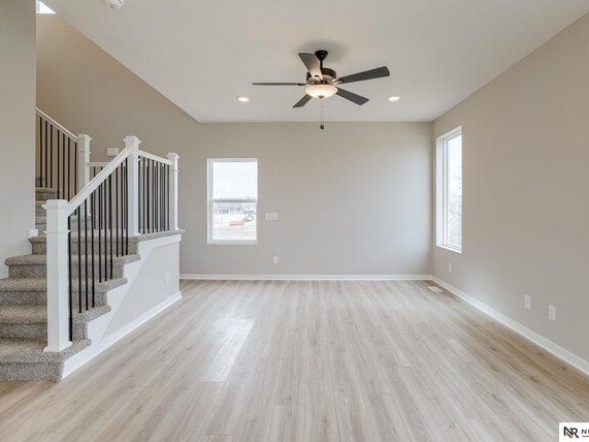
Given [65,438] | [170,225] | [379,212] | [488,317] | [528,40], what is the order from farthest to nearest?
[379,212] > [170,225] > [488,317] > [528,40] > [65,438]

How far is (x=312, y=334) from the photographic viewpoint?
126 inches

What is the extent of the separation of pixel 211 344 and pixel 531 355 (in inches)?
110

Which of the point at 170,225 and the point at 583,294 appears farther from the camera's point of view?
the point at 170,225

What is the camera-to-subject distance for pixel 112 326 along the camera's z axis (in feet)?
9.78

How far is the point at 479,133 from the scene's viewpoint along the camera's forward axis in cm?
404

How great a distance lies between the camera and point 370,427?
1800 millimetres

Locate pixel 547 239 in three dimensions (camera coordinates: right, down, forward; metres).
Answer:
(2.32, 0.17, 2.87)

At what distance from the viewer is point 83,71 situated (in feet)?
19.1

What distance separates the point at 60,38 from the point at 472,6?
679 cm

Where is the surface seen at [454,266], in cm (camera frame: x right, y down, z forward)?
(242, 70, 477)

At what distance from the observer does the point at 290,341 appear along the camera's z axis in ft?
9.91

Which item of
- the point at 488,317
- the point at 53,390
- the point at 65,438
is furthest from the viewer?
the point at 488,317

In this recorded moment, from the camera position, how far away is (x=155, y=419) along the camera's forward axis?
189 centimetres

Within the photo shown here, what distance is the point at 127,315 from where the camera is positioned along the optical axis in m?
3.23

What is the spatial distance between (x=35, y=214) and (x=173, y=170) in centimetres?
159

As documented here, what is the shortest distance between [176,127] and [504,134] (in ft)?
16.6

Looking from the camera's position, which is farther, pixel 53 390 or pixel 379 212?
pixel 379 212

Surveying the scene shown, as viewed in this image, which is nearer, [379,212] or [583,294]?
[583,294]

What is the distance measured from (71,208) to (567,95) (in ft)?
13.5

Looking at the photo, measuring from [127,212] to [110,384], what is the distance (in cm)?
177

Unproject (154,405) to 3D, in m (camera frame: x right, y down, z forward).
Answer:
(-0.88, 1.16, 2.04)

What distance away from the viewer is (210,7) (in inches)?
96.7
